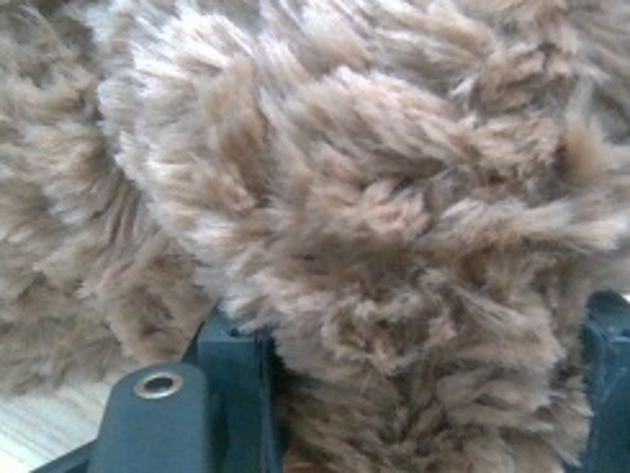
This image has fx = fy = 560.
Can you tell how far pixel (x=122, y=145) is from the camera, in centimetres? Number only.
9.1
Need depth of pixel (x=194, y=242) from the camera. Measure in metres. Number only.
0.087
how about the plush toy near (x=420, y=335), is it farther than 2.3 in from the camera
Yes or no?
yes
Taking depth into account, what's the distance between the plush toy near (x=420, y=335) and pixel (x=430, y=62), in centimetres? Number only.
3.9
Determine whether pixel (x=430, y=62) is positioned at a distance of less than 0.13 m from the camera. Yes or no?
yes
